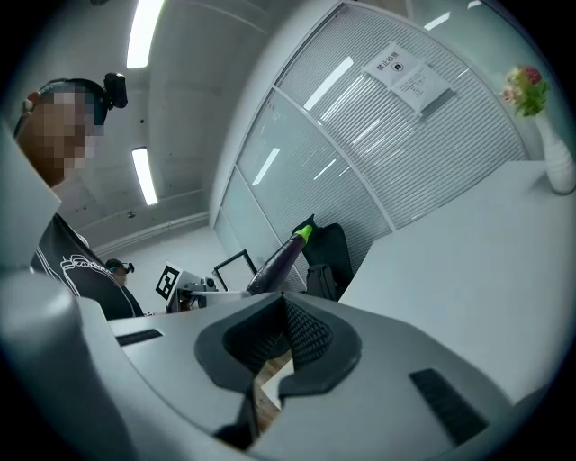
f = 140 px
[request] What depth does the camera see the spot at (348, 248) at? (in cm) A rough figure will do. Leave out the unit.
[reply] 106
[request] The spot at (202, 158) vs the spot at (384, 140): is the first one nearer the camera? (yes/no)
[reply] No.
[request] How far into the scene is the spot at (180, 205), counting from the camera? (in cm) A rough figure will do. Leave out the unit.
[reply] 311
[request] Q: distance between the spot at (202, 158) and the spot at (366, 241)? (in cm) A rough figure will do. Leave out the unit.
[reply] 353
